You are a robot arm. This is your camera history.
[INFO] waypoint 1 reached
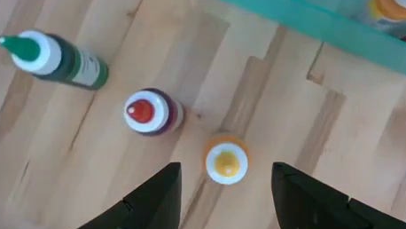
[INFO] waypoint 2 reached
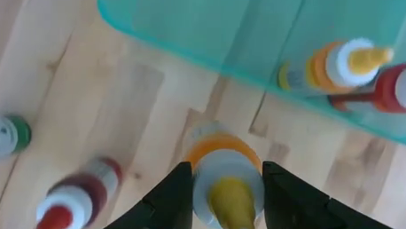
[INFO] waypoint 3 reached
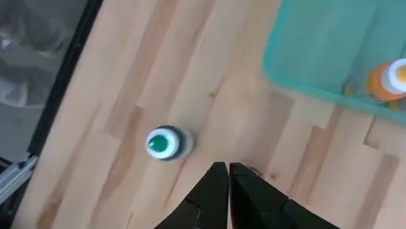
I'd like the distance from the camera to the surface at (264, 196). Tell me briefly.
7.6cm.

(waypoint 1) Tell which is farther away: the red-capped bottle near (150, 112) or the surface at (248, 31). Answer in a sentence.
The surface at (248, 31), it's more distant.

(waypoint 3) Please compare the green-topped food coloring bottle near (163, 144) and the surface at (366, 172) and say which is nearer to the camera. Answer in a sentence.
The green-topped food coloring bottle near (163, 144) is closer.

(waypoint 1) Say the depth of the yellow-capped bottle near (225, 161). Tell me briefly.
17.9cm or so.

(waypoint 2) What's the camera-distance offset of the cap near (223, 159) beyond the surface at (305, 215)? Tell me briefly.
Looks like 2.9cm.

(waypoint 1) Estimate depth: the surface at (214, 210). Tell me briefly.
Close to 27.7cm.

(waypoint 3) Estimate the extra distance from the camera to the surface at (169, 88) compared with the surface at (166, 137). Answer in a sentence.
The surface at (169, 88) is farther by 10.5cm.

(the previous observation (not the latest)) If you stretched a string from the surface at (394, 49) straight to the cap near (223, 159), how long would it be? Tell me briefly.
About 25.7cm, straight-line.

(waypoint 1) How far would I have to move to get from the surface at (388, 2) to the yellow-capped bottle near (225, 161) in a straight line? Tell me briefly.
Somewhere around 15.4cm.

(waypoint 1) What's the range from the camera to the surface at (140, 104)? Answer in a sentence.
It's roughly 17.2cm from the lens.

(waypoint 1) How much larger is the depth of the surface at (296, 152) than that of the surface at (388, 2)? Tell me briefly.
7.8cm more distance.

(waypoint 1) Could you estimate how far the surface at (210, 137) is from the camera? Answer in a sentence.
I'd say 27.9cm.

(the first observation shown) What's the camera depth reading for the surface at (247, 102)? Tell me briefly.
Around 27.8cm.

